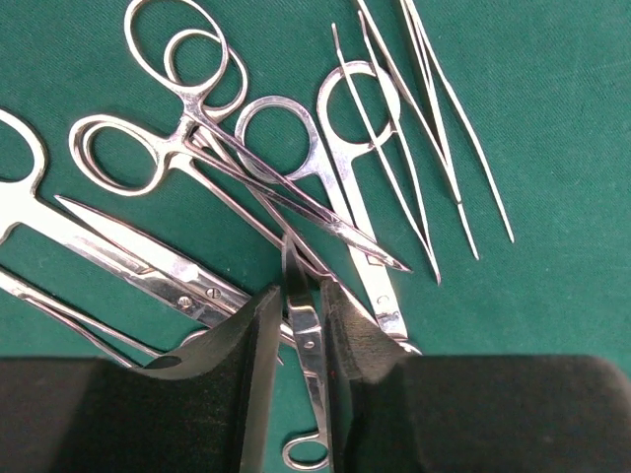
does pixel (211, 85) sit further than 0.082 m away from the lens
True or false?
true
